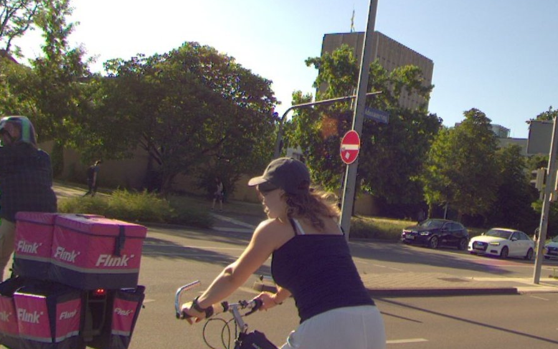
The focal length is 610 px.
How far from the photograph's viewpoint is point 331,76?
41.8 meters

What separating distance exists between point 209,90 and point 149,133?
13.5ft

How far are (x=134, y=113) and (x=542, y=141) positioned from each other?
19.3 metres

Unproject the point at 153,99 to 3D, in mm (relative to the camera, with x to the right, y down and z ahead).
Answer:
(-5563, -3249, 29654)

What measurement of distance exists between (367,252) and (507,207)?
225 ft

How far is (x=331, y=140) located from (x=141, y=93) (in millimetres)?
15349

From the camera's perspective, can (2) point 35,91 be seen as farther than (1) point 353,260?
Yes

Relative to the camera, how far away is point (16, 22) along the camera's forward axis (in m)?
47.7

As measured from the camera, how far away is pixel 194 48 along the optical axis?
110 ft

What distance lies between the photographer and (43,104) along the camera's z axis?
68.8 feet

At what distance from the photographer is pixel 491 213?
67316 mm

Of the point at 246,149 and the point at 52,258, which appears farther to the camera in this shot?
the point at 246,149

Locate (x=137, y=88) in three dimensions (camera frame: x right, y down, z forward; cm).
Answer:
(-647, -384, 3067)

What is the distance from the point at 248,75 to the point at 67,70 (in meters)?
11.1

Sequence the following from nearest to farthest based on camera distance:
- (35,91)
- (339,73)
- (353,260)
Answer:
(353,260)
(35,91)
(339,73)

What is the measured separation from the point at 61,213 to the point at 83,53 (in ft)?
56.9

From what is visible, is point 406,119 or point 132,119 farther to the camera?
point 406,119

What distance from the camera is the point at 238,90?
31263 mm

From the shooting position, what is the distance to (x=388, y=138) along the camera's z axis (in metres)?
40.2

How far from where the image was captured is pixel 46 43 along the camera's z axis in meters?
21.6

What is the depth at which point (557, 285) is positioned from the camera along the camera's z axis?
54.4 feet

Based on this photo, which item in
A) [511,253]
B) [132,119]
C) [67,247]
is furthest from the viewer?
[132,119]

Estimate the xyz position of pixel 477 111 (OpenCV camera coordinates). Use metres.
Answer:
(19.11, -5.93, 57.48)
